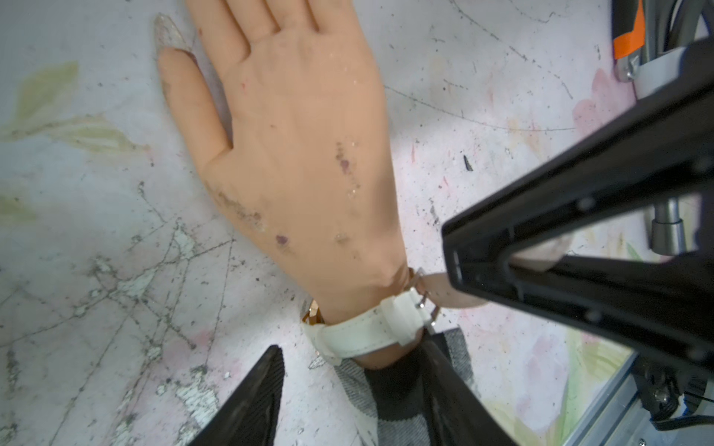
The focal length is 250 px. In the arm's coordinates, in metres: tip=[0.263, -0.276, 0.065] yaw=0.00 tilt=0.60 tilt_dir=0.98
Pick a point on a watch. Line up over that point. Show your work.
Watch: at (370, 332)
Spot straight below the gripper: (348, 352)
Error right in the picture ~ 0.008 m
Error up in the picture ~ 0.009 m
Picture right, in the arm's axes = (cos(yaw), sin(yaw)) = (cos(0.00), sin(0.00)) = (1.000, 0.000)
Picture up, in the arm's axes = (-sin(yaw), cos(yaw)) = (0.000, 1.000)
Move = error right * picture right + error up * picture up = 0.008 * (1.000, 0.000) + 0.009 * (0.000, 1.000) = (0.008, 0.009) m
New position = tip + move = (0.263, -0.276) + (0.008, 0.009) = (0.271, -0.267) m
Length of the move = sqrt(0.008**2 + 0.009**2) = 0.012 m
Lined up already (within 0.02 m)? 0.012 < 0.02, so yes
